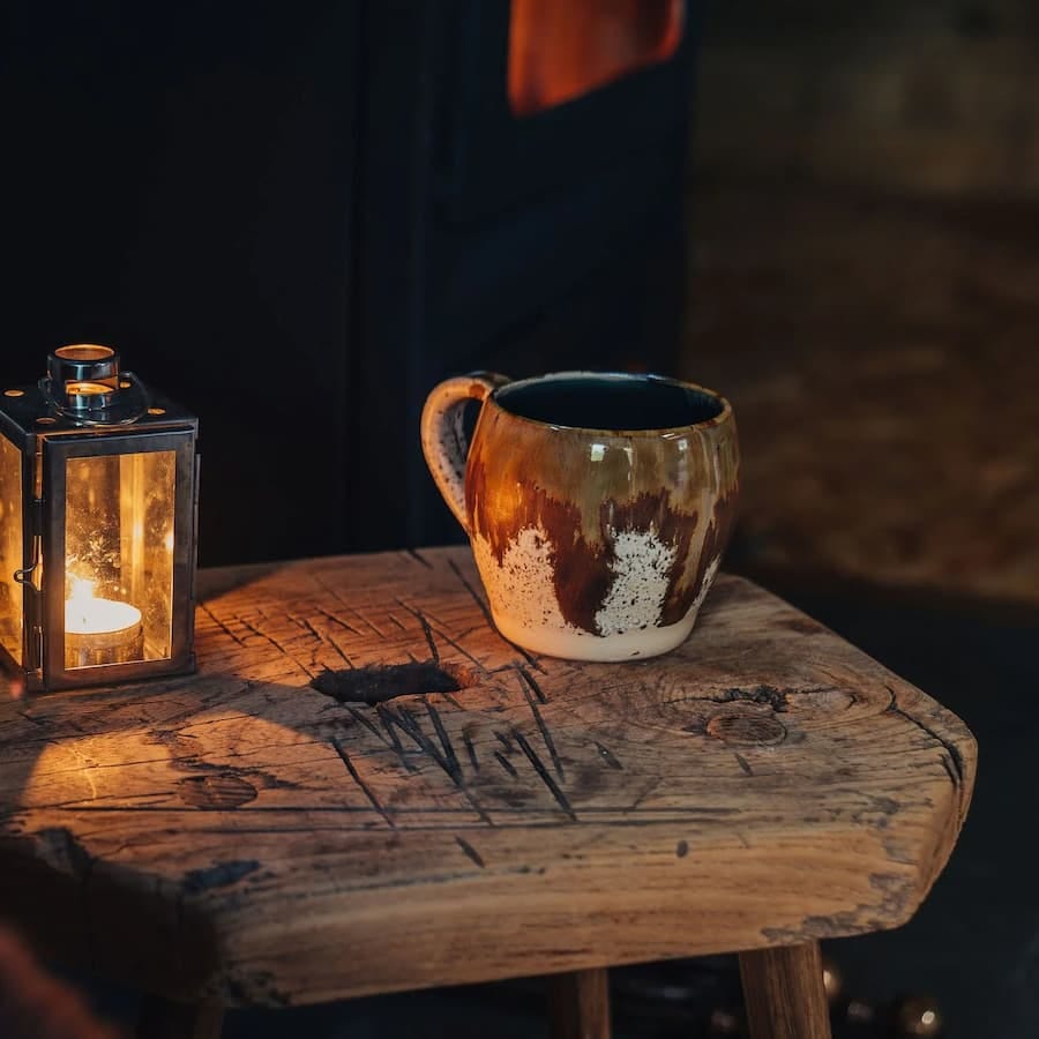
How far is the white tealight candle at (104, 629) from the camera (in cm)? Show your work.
Edges: (79, 578), (79, 668)
Actual size ≈ 3.3 cm
Size in the image = 668 − 578 = 90 px
Focal length ≈ 2930 px
Distance from the camera = focal length × actual size ÷ size in the image = 2930 × 3.3 ÷ 90 = 107.4 cm
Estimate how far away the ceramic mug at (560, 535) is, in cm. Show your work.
Edges: (426, 465), (740, 465)
Actual size ≈ 11.3 cm
Size in the image = 740 − 426 = 314 px
Distance from the camera = focal length × actual size ÷ size in the image = 2930 × 11.3 ÷ 314 = 105.4 cm
